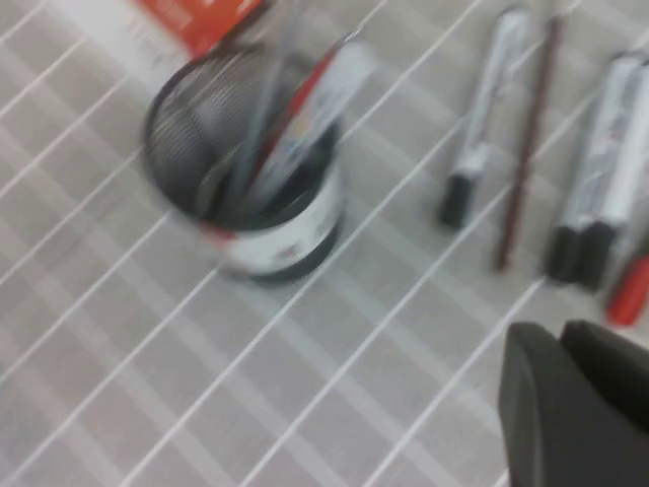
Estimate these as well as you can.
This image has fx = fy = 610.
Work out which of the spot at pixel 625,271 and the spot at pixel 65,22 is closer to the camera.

The spot at pixel 625,271

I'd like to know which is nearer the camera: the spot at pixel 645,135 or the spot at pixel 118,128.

The spot at pixel 645,135

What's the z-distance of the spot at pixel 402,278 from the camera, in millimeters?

351 millimeters

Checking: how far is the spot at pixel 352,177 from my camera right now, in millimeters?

374 millimeters

